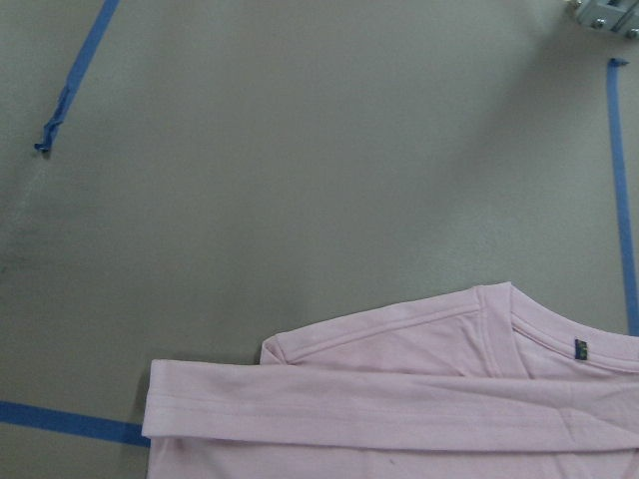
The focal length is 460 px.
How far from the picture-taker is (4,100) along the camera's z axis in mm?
299

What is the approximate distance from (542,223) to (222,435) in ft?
0.814

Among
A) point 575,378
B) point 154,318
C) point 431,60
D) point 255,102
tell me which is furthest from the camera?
point 431,60

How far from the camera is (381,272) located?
291 mm

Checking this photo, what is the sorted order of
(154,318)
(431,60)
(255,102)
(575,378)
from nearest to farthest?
(154,318), (575,378), (255,102), (431,60)

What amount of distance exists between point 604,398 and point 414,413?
0.122m

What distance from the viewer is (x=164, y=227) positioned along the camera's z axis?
28.2 cm

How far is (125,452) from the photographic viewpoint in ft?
0.771

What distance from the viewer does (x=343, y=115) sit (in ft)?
1.088

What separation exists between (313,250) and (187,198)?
0.086 m

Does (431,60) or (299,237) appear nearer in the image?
(299,237)

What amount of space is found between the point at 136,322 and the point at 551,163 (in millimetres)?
304

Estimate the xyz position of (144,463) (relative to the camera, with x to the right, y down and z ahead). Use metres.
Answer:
(-0.089, 0.112, 0.235)

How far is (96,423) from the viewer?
0.238m

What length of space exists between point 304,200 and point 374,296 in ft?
0.253

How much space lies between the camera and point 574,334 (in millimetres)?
294

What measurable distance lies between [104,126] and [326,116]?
148 mm

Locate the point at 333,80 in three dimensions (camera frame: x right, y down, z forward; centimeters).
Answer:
(1.0, -11.9, 34.3)

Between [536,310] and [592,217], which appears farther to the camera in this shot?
[592,217]

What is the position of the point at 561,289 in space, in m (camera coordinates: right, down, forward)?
(0.159, 0.031, 0.305)

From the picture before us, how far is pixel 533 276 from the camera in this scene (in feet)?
1.003

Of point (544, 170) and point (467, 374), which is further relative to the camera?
point (544, 170)

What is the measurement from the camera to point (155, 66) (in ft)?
1.065
